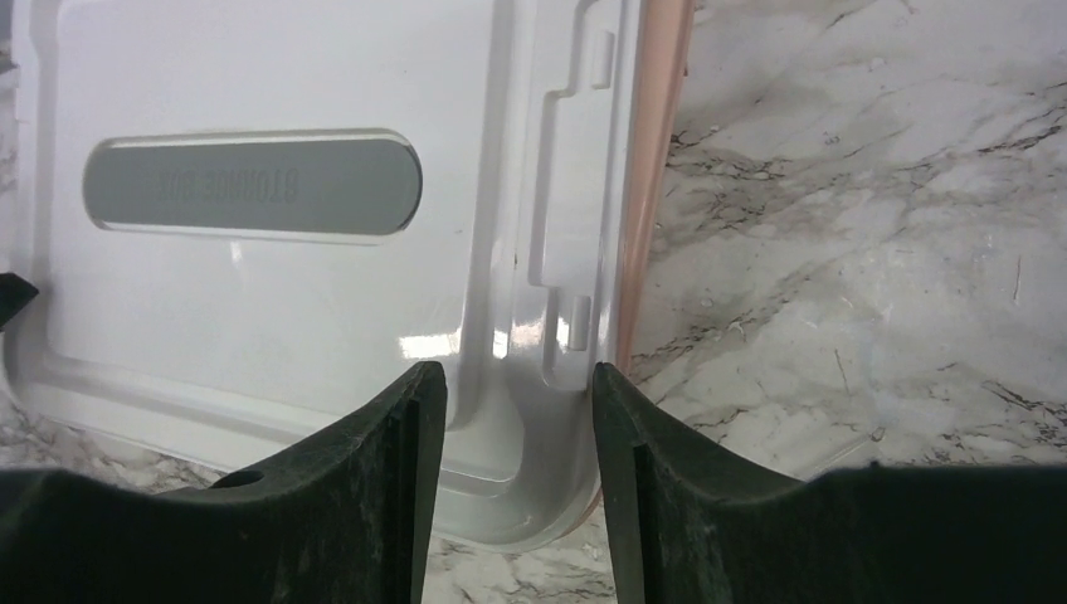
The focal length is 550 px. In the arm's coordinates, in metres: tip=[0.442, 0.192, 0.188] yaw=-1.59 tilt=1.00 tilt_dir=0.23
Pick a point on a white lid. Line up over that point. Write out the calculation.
White lid: pixel (217, 327)
Going straight down, the gripper lands at: (532, 372)
Offset right in the picture ≈ -0.128 m
Offset up in the picture ≈ 0.016 m
Picture right, in the arm's axes = (cos(yaw), sin(yaw)) = (cos(-1.59), sin(-1.59)) = (-0.019, -1.000)
Picture up, in the arm's axes = (-sin(yaw), cos(yaw)) = (1.000, -0.019)
Move = offset right * picture right + offset up * picture up = -0.128 * (-0.019, -1.000) + 0.016 * (1.000, -0.019) = (0.018, 0.128) m
Goal = tip + move = (0.442, 0.192) + (0.018, 0.128) = (0.460, 0.320) m
Distance to move = sqrt(0.018^2 + 0.128^2) = 0.129 m
Lined up before moving (within 0.02 m)? 0.129 >= 0.02, so no
